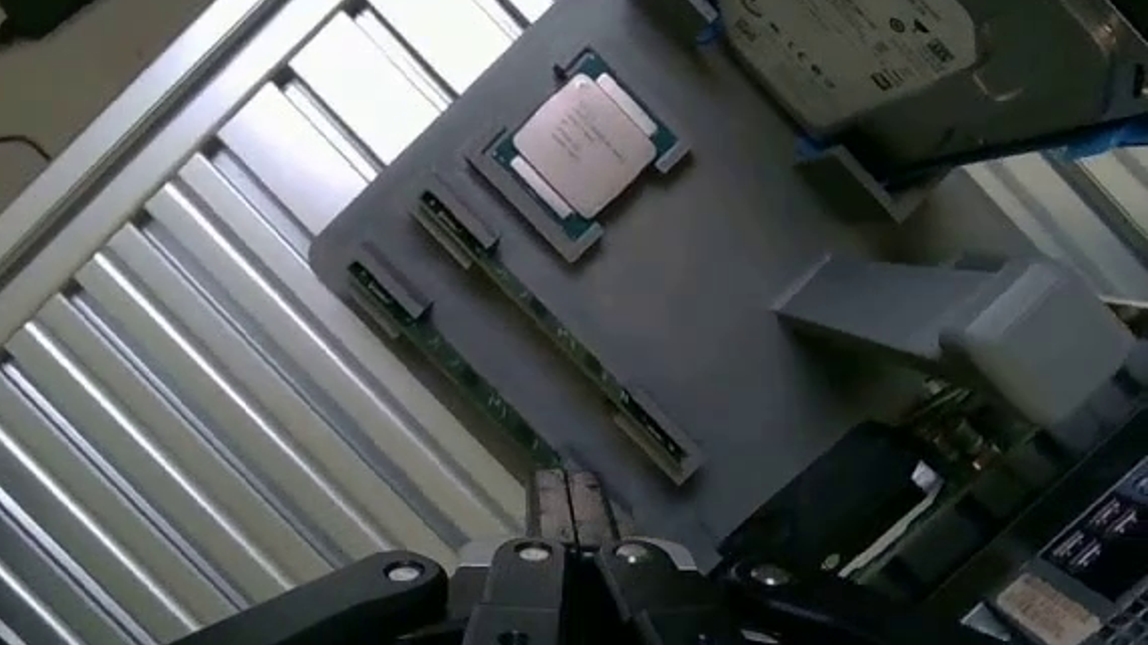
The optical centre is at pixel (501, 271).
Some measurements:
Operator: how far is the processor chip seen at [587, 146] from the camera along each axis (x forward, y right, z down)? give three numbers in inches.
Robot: (11.4, 1.2, -1.8)
